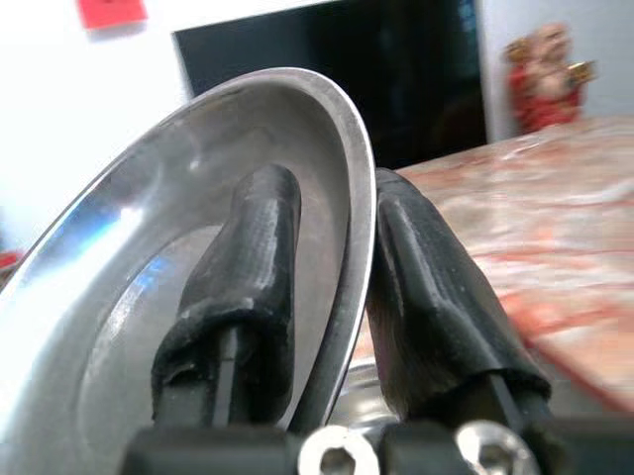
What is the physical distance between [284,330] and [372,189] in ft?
0.10

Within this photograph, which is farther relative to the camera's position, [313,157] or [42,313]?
[42,313]

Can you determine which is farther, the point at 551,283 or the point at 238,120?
the point at 551,283

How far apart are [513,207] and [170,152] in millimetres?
552

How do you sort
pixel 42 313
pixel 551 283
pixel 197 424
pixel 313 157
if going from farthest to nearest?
pixel 551 283
pixel 42 313
pixel 313 157
pixel 197 424

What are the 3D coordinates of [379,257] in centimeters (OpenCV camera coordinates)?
(1.1, 0.4, 6.9)

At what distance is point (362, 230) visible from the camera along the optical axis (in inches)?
2.80

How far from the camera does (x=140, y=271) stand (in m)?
0.19

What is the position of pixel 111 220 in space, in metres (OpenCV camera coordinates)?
(-0.103, -0.007, 0.201)

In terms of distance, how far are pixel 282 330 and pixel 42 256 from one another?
0.19 meters

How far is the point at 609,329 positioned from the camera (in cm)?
30.7

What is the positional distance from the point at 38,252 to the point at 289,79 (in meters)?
0.15

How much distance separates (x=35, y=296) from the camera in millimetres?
189

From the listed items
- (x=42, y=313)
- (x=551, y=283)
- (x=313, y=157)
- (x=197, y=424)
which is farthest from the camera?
(x=551, y=283)

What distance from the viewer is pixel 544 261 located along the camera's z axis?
17.05 inches

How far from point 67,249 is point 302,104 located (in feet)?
0.47

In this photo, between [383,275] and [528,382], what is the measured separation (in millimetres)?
31

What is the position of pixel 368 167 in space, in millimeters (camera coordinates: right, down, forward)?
(10, -13, 82)

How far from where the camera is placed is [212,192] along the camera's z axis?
18.8 cm

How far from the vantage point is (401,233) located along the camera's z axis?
67 millimetres

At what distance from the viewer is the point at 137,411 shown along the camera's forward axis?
14.7 cm

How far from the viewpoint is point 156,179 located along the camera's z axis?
197 millimetres

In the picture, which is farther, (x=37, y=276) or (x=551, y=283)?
(x=551, y=283)
